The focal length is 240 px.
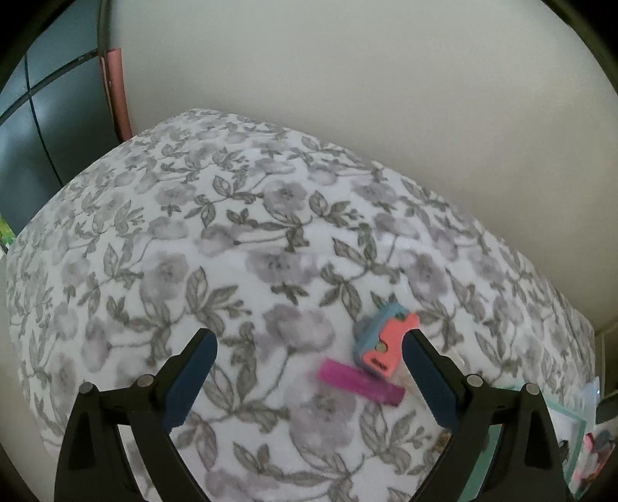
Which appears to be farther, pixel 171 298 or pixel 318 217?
pixel 318 217

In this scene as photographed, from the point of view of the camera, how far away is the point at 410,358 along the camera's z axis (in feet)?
0.321

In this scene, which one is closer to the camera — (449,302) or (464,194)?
(449,302)

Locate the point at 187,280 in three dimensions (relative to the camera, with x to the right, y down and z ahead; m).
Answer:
(-0.129, 0.016, 0.231)

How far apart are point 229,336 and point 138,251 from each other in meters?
0.170

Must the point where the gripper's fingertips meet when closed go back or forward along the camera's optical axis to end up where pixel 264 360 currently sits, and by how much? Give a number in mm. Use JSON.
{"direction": "forward", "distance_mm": 65}

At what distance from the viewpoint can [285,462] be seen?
145 mm

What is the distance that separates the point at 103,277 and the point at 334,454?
0.320 m

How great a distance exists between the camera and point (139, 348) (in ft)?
0.596

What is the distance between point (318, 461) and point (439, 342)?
0.168 m

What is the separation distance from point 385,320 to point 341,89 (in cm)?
42.7

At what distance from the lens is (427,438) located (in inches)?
6.25

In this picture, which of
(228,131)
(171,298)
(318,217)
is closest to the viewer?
(171,298)

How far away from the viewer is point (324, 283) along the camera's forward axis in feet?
0.807

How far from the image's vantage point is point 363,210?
31.8cm

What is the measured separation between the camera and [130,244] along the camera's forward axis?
0.816ft

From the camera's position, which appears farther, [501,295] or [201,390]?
[501,295]

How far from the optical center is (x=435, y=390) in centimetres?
7.1

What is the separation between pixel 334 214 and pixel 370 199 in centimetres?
7.0

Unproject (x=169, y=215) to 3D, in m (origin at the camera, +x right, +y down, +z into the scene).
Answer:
(-0.191, -0.070, 0.283)

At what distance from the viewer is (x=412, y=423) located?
0.168 meters

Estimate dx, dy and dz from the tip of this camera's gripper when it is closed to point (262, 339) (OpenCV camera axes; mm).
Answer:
(-41, 33, 76)

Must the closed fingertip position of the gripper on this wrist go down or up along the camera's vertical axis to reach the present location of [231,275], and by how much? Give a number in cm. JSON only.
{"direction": "up", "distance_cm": 2.4}

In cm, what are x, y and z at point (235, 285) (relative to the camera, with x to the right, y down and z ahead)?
(-7.5, 2.0, 23.5)

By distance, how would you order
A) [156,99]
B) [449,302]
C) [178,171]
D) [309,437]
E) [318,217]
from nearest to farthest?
[309,437], [449,302], [318,217], [178,171], [156,99]

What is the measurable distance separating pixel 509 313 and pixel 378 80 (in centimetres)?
44.1

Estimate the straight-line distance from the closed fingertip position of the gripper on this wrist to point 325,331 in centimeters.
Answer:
9.2
